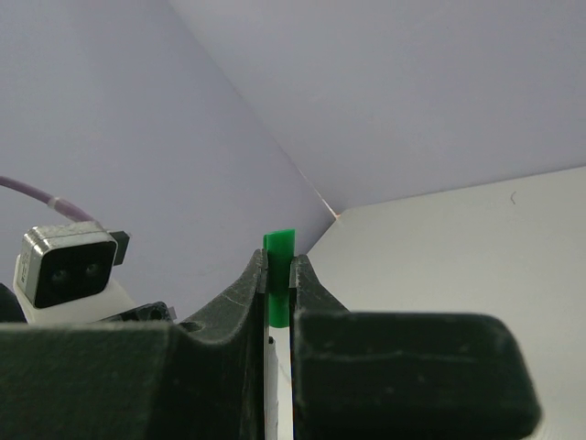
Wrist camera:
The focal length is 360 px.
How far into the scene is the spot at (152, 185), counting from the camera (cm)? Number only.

79.8

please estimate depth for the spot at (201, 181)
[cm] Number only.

86.1

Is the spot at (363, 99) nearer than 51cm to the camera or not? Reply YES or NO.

NO

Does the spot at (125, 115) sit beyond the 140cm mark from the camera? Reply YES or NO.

NO

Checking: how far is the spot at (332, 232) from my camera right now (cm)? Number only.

93.2

